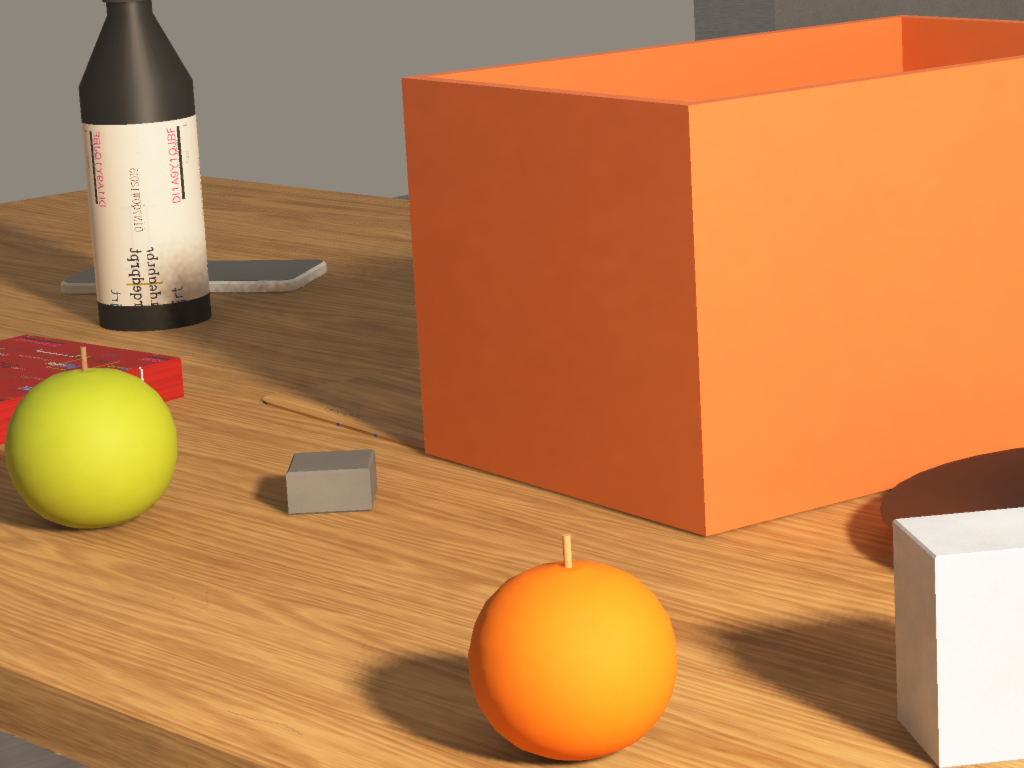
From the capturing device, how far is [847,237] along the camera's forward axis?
1090 mm

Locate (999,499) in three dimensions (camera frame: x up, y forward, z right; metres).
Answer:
(-0.046, 1.077, 0.193)

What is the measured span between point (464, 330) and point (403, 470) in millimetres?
71

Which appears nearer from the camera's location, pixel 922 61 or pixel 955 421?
pixel 955 421

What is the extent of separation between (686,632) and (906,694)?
0.425 feet

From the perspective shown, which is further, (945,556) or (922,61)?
(922,61)

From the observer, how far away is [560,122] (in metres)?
1.102

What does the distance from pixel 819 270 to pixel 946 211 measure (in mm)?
72

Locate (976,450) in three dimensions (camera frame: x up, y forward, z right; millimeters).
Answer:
(-28, 1150, 197)

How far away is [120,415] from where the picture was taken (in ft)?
3.641

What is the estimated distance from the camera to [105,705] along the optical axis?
917 millimetres

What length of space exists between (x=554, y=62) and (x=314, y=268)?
49.2 cm

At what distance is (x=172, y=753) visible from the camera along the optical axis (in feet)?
2.922

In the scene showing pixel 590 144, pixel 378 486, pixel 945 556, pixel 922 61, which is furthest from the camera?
pixel 922 61

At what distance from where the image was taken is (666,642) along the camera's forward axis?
0.824 m

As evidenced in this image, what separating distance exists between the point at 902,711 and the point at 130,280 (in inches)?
31.59

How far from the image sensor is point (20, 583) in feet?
3.486

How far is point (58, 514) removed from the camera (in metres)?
1.118

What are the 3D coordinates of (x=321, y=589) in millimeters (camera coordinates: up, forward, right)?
(-78, 1032, -72)

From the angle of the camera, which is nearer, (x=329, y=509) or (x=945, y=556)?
(x=945, y=556)

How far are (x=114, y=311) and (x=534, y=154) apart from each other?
0.507 metres

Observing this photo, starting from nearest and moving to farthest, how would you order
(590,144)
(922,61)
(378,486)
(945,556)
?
1. (945,556)
2. (590,144)
3. (378,486)
4. (922,61)

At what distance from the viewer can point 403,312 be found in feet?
5.166
